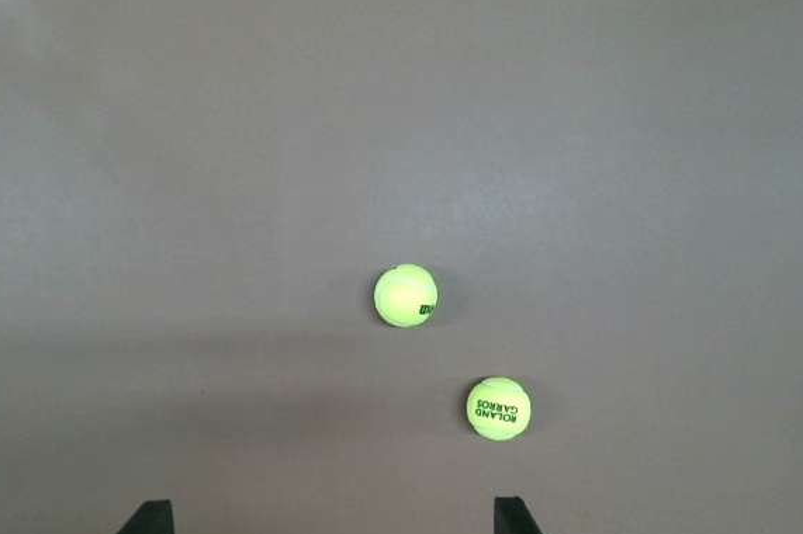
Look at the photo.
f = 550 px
Q1. What's the offset between my fingertips and the ball seen at (405, 292), per axis of my own frame (cm)?
A1. 5.1 cm to the right; 3.0 cm up; 40.8 cm forward.

